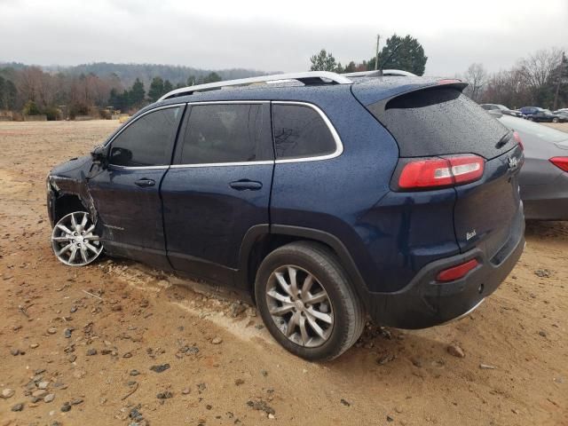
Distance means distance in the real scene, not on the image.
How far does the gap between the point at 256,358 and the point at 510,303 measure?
2198mm

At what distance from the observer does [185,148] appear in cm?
338

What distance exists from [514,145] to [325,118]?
4.52ft

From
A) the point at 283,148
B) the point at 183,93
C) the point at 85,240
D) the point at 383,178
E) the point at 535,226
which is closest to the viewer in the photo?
the point at 383,178

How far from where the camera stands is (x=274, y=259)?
2.84 metres

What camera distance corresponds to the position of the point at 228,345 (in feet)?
10.3

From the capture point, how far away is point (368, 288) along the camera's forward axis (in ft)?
8.18

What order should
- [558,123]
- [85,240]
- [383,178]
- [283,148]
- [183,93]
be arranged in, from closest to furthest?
[383,178]
[283,148]
[183,93]
[85,240]
[558,123]

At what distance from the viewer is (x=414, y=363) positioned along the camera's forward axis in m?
2.92

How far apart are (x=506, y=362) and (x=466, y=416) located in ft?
2.17

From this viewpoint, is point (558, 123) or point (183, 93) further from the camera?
point (558, 123)

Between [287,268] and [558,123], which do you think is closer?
[287,268]

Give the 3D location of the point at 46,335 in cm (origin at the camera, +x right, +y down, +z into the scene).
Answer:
(-179, 92, 330)

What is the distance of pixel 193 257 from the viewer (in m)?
3.40

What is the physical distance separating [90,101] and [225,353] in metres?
67.0

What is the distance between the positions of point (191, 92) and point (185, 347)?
2.08 metres

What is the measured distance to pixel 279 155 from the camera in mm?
2818

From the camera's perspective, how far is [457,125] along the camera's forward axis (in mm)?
2615

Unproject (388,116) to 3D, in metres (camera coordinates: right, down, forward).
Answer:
(0.60, -0.55, 2.50)

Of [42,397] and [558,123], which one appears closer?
[42,397]

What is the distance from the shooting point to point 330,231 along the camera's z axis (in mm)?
2533

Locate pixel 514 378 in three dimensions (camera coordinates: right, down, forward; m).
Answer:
(1.46, 1.05, 2.77)

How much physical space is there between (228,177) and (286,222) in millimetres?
573
